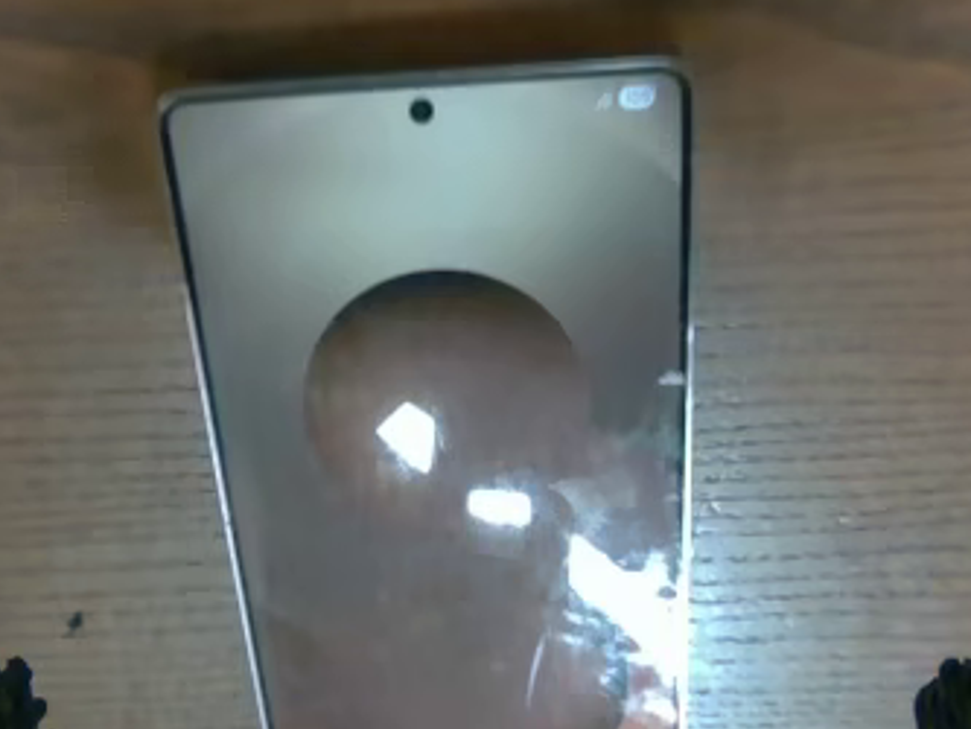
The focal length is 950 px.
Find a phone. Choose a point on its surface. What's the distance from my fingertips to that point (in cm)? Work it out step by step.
Where the fingertips would meet: pixel (463, 715), depth ≈ 9.5 cm
Phone: pixel (430, 217), depth ≈ 14.2 cm
Forward = object depth - fingertip depth = 14.2 - 9.5 = 4.7 cm
Right of the fingertips ≈ -0.6 cm
Down from the fingertips ≈ -5.8 cm
Straight-line distance = sqrt(forward^2 + right^2 + down^2) = sqrt(4.7^2 + (-0.6)^2 + (-5.8)^2) = 7.5 cm
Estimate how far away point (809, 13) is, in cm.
14.1
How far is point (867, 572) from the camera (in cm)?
17.5
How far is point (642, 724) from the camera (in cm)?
17.4
